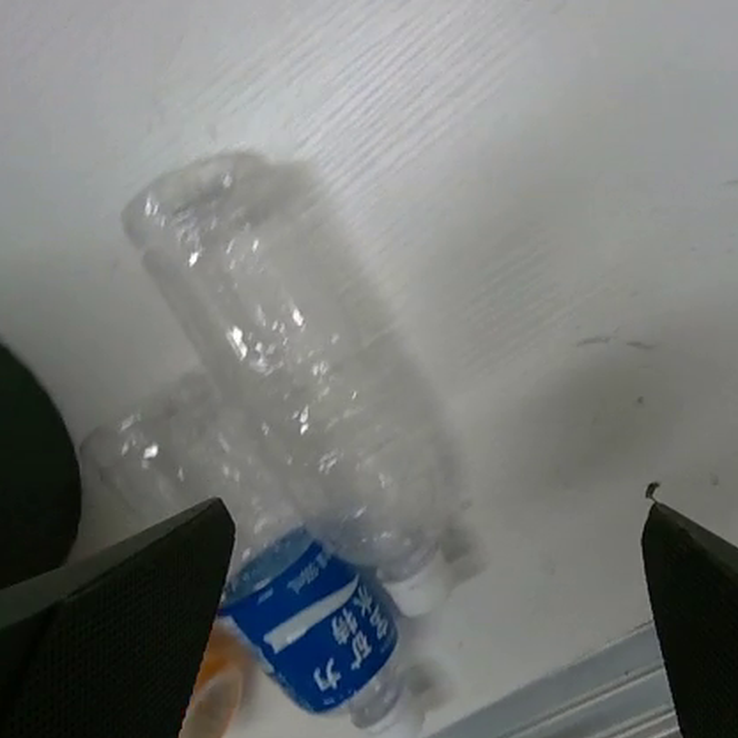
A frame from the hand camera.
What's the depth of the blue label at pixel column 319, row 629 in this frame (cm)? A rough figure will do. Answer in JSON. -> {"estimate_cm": 31}
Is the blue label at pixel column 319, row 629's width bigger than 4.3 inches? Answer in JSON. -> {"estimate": false}
